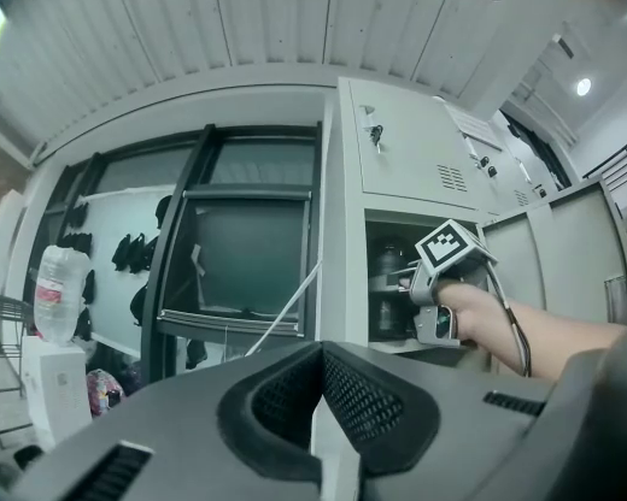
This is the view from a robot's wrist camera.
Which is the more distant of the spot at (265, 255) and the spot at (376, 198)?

spot at (265, 255)

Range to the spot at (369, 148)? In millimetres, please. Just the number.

332

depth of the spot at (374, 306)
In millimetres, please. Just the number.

285

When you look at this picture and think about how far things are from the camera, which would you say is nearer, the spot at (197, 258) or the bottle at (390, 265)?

bottle at (390, 265)

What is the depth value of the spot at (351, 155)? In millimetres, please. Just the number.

320

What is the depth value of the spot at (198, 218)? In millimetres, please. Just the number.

1213

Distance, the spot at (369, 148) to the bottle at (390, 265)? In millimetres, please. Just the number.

237

